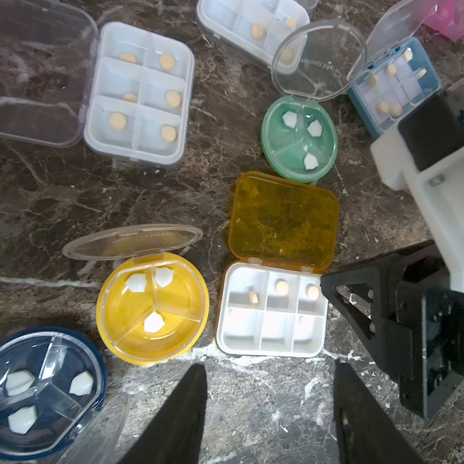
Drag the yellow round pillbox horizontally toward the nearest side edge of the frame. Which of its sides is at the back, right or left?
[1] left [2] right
2
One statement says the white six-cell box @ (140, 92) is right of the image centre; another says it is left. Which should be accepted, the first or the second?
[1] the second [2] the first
1
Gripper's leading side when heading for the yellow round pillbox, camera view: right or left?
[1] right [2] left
2
